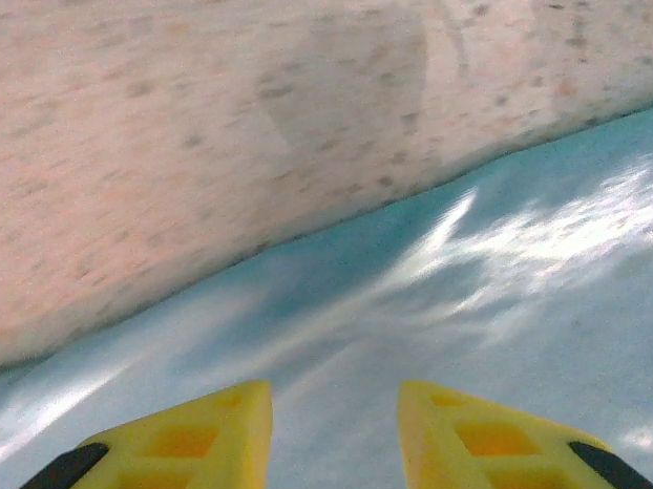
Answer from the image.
- Tell me: the spot at pixel (474, 423) or the spot at pixel (427, 34), which is nearer the camera? Reply in plain English.
- Closer: the spot at pixel (474, 423)
- Depth of the spot at pixel (438, 24) from the viewer? Reply in plain English.
- It's about 0.091 m away.
- What's the length of the vector from the spot at pixel (438, 24) to the spot at pixel (427, 34)? Reply in plain English.
- Looks like 0.003 m.
- what's the real distance the spot at pixel (201, 262) to the spot at pixel (474, 423)
Reply in plain English.
- Straight line: 0.082 m.
- The spot at pixel (201, 262) closer than 0.2 m to the lens? Reply YES or NO.
- YES
- Where along the depth axis is the spot at pixel (332, 154), counting from the camera? Reply in plain English.
- Roughly 0.104 m.
- distance camera the spot at pixel (541, 233)
Reply in plain English.
- About 0.108 m.
